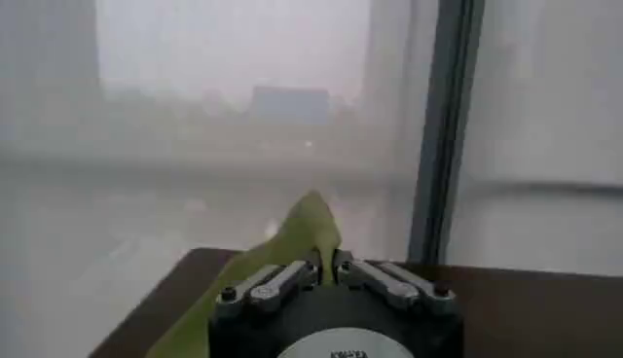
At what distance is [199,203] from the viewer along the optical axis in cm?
66.0

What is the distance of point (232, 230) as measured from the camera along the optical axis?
2.209ft

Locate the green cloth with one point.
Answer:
(298, 233)

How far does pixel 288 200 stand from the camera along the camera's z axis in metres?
0.651
